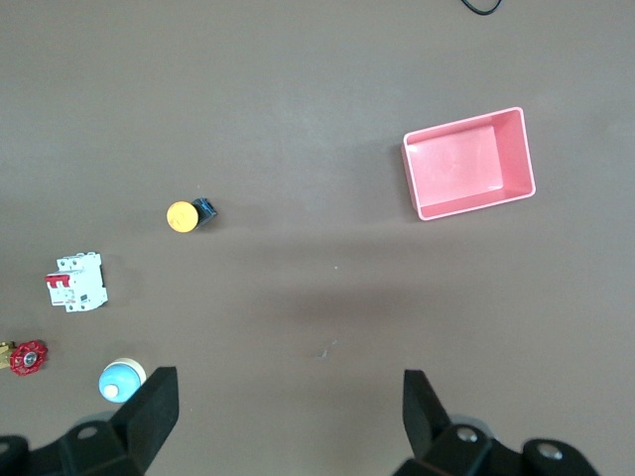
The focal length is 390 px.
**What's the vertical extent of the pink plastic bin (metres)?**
I'd say 0.056 m.

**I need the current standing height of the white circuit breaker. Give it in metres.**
It's 0.069 m tall.

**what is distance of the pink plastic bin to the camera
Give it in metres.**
I'd say 0.528 m.

